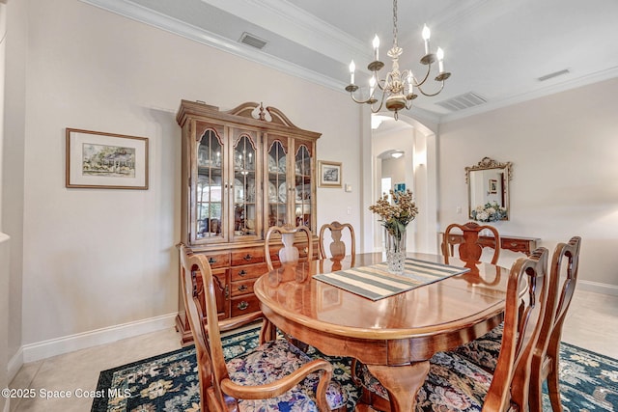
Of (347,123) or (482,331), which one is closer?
(482,331)

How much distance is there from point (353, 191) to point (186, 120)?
247cm

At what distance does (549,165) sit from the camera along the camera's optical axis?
3.81 meters

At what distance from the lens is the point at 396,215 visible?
5.30 ft

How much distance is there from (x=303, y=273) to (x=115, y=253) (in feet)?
5.88

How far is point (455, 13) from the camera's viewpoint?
2.60 meters

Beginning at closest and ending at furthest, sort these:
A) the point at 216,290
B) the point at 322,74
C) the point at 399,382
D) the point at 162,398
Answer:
1. the point at 399,382
2. the point at 162,398
3. the point at 216,290
4. the point at 322,74

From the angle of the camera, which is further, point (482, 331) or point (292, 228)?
point (292, 228)

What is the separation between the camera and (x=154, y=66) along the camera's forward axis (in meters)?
2.48

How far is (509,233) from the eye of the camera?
13.9ft

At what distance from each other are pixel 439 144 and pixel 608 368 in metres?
4.13

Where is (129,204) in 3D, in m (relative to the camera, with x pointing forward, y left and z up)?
(2.35, 1.65, 0.02)

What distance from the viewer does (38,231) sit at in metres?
2.01

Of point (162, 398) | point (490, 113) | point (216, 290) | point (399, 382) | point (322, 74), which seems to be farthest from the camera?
point (490, 113)

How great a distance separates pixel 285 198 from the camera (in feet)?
9.49

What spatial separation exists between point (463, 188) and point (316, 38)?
12.2ft

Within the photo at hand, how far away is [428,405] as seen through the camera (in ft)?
3.25

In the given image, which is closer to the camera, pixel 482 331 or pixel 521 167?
pixel 482 331

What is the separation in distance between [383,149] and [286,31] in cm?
430

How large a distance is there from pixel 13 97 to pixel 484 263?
3.68 metres

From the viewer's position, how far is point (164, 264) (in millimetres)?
2506

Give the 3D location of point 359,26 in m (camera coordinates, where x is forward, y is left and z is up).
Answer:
(2.93, -0.58, 2.06)

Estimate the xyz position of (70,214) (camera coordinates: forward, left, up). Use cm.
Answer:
(212, 197, -7)
